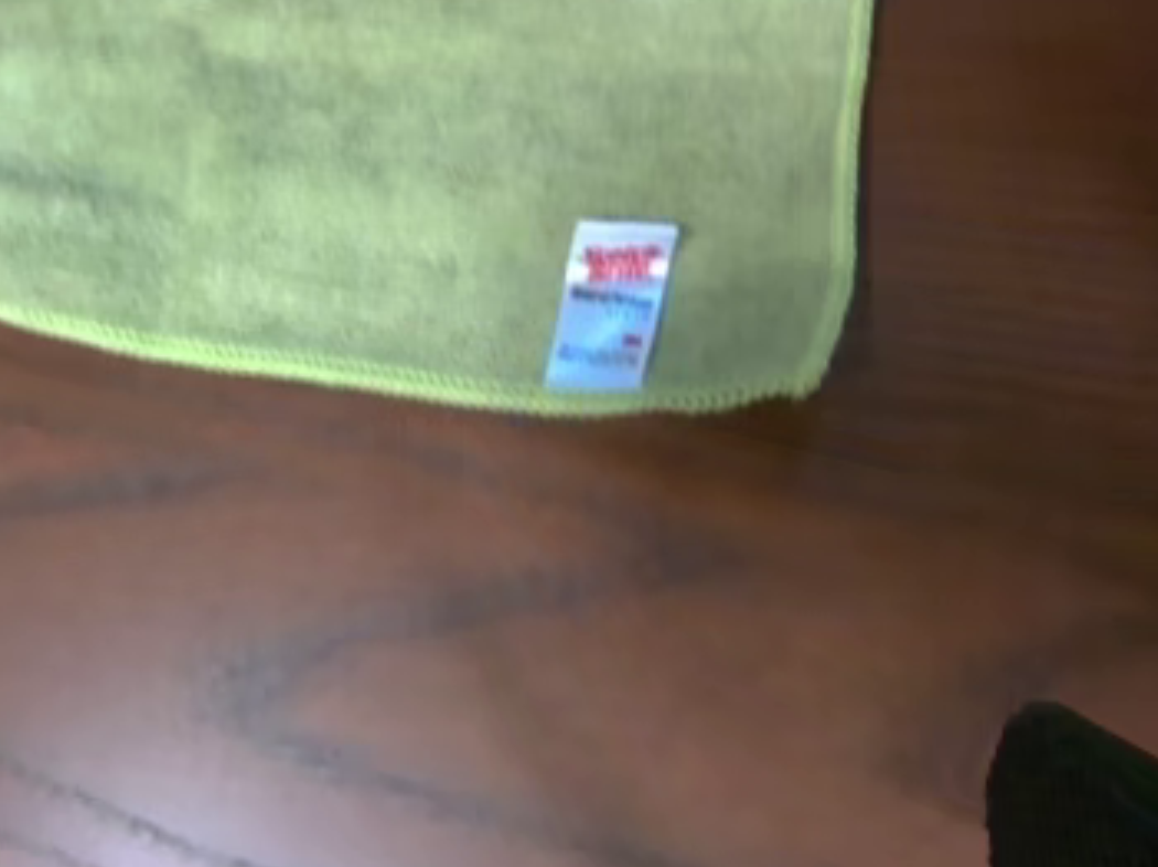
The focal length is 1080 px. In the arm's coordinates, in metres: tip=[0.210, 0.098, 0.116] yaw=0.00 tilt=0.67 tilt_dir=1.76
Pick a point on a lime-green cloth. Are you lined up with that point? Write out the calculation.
Lime-green cloth: pixel (206, 61)
Where the gripper would land, going straight down: (559, 697)
Error right in the image ≈ -0.078 m
Error up in the image ≈ 0.141 m
Image right, in the arm's axes = (cos(yaw), sin(yaw)) = (cos(0.00), sin(0.00)) = (1.000, 0.000)
Image up, in the arm's axes = (-sin(yaw), cos(yaw)) = (0.000, 1.000)
Move = error right * image right + error up * image up = -0.078 * (1.000, 0.000) + 0.141 * (0.000, 1.000) = (-0.078, 0.141) m
Goal = tip + move = (0.210, 0.098) + (-0.078, 0.141) = (0.132, 0.239) m
Distance to move = sqrt((-0.078)^2 + 0.141^2) = 0.161 m
Lined up (within 0.02 m)? 0.161 >= 0.02, so no
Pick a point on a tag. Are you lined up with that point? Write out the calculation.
Tag: pixel (620, 256)
Where the gripper would land, going straight down: (559, 697)
Error right in the image ≈ 0.015 m
Error up in the image ≈ 0.090 m
Image right, in the arm's axes = (cos(yaw), sin(yaw)) = (cos(0.00), sin(0.00)) = (1.000, 0.000)
Image up, in the arm's axes = (-sin(yaw), cos(yaw)) = (0.000, 1.000)
Move = error right * image right + error up * image up = 0.015 * (1.000, 0.000) + 0.090 * (0.000, 1.000) = (0.015, 0.090) m
Goal = tip + move = (0.210, 0.098) + (0.015, 0.090) = (0.225, 0.188) m
Distance to move = sqrt(0.015^2 + 0.090^2) = 0.091 m
Lined up (within 0.02 m)? 0.091 >= 0.02, so no
